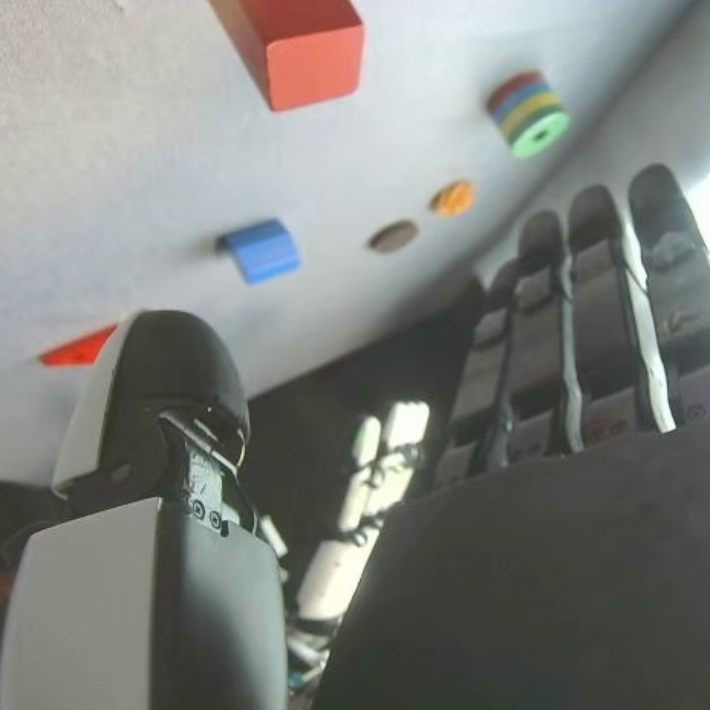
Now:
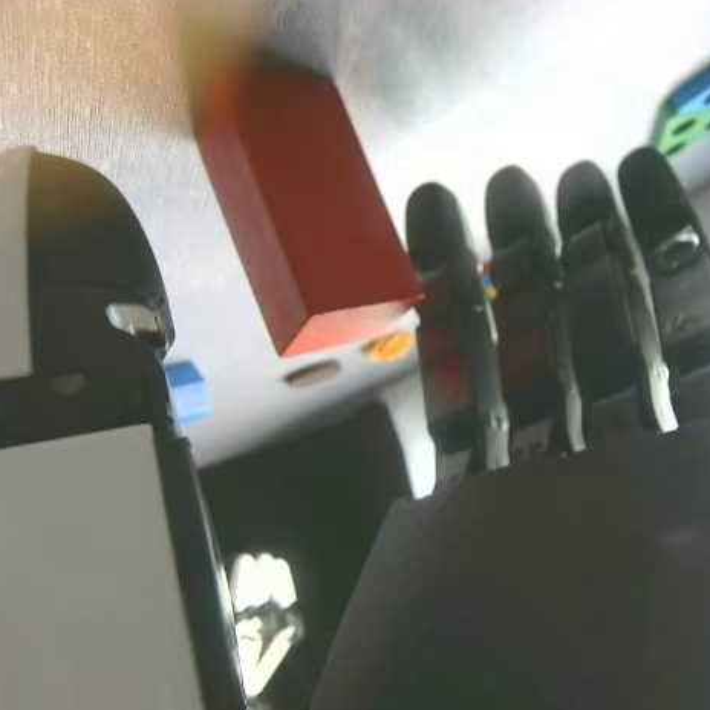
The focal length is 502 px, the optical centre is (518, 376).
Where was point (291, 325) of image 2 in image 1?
[262, 67]
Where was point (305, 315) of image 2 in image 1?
[263, 47]
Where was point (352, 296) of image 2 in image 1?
[299, 27]
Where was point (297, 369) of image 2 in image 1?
[377, 232]
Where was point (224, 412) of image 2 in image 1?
[331, 285]
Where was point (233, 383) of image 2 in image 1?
[324, 248]
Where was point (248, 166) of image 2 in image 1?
out of view
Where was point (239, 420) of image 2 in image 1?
[349, 296]
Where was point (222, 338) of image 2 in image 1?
[292, 190]
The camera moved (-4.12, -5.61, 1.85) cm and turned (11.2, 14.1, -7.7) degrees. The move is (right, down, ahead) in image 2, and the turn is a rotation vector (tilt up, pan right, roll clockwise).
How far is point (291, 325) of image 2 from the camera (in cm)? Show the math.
In image 1: (262, 67)
Lens distortion: small
Corrected for the turn = (262, 67) rotated by (-11.2, -14.1, 7.7) degrees = (164, 114)
Parallax in y = 114 − 325 = -211 px
Pixels from centre = 114 − 376 = -262 px
Depth = (focal length × move down − pixels from centre × move ahead) ÷ parallax = (502 × (-5.61) − (-262) × 1.85) ÷ (-211) = (-2816.22 − (-484.7)) ÷ (-211) = -2331.52 ÷ (-211) = 11.0 cm
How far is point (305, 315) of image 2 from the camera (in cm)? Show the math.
In image 1: (263, 47)
Lens distortion: small
Corrected for the turn = (263, 47) rotated by (-11.2, -14.1, 7.7) degrees = (171, 97)
Parallax in y = 97 − 315 = -218 px
Pixels from centre = 97 − 376 = -279 px
Depth = (focal length × move down − pixels from centre × move ahead) ÷ parallax = (502 × (-5.61) − (-279) × 1.85) ÷ (-218) = (-2816.22 − (-516.15)) ÷ (-218) = -2300.07 ÷ (-218) = 10.6 cm
